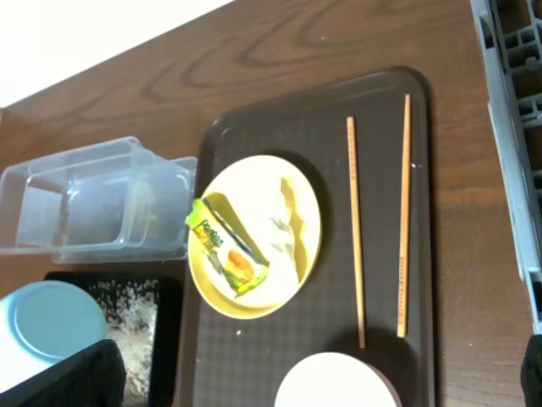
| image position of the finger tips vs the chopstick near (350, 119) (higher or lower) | lower |
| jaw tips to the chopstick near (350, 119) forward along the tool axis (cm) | 37.5 |
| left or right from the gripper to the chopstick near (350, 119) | right |
